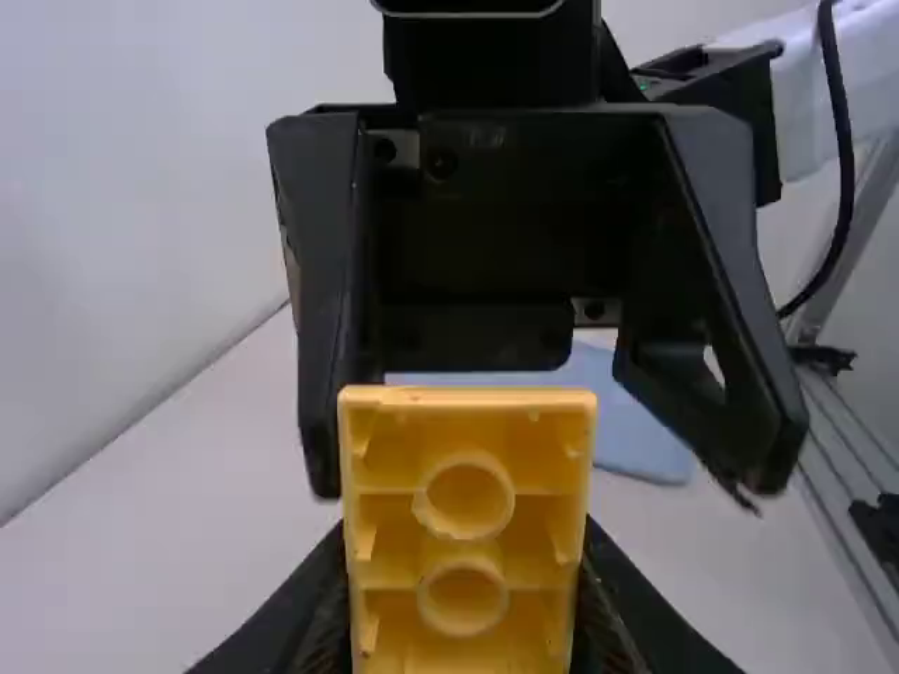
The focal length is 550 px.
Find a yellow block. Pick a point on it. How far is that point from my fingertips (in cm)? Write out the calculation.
Where the fingertips would meet: at (464, 541), depth ≈ 9.5 cm
Yellow block: at (467, 480), depth ≈ 7.3 cm
Forward = object depth - fingertip depth = 7.3 - 9.5 = -2.2 cm
Right of the fingertips ≈ 0.0 cm
Down from the fingertips ≈ -1.6 cm
Total distance = √(forward² + right² + down²) = √((-2.2)² + 0.0² + (-1.6)²) = 2.7 cm
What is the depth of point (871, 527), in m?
0.51
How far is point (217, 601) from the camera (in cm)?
37.5
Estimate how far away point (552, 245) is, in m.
0.14
